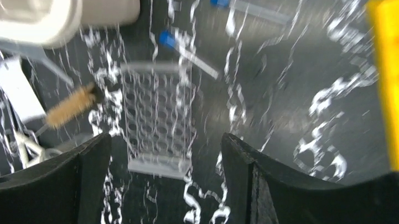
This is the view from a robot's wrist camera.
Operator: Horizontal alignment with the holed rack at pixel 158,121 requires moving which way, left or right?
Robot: left
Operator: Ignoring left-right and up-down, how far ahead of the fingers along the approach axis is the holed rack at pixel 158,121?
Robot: 4.3 inches
